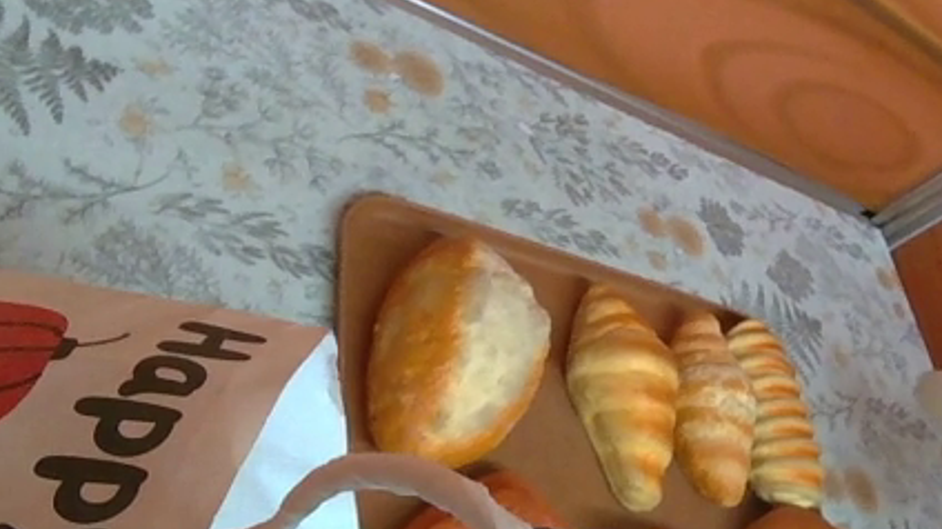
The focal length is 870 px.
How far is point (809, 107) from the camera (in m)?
0.880
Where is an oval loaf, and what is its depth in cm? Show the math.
Pixel: (454, 343)
Edges: (372, 330), (544, 373)
Size in pixels = sqrt((544 - 372)**2 + (373 - 330)**2) = 177 px
Actual size ~ 9.5 cm
Distance = focal length * actual size / size in pixels = 870 * 9.5 / 177 = 46.7 cm
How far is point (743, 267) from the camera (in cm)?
76.5
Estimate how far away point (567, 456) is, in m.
0.522
